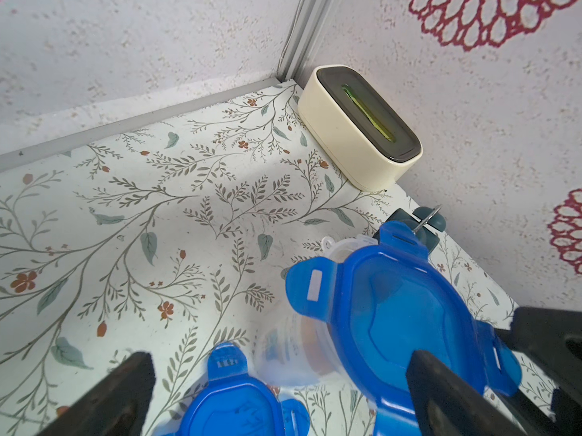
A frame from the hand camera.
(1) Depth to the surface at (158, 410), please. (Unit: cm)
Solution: around 20.2 centimeters
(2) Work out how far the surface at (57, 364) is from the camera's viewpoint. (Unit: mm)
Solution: around 192 millimeters
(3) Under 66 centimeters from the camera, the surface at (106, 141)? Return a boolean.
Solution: true
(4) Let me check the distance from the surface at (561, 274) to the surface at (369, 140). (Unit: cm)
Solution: around 35.2 centimeters
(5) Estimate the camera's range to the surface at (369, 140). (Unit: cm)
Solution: around 37.6 centimeters
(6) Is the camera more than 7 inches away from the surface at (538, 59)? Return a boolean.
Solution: true
